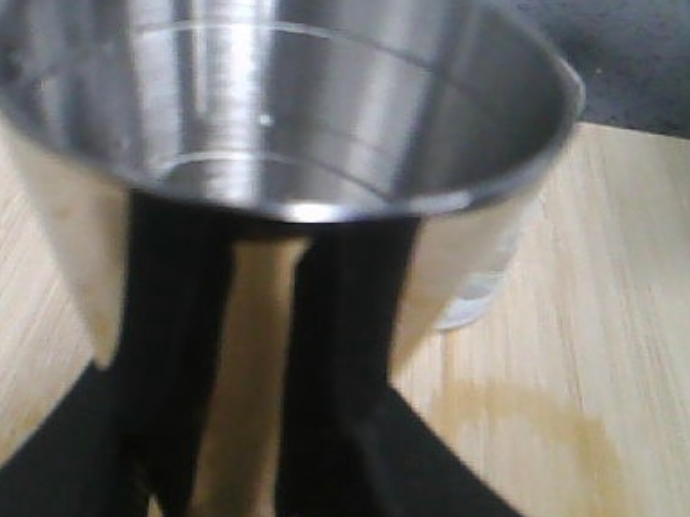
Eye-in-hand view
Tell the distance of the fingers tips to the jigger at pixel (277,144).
3.8cm.
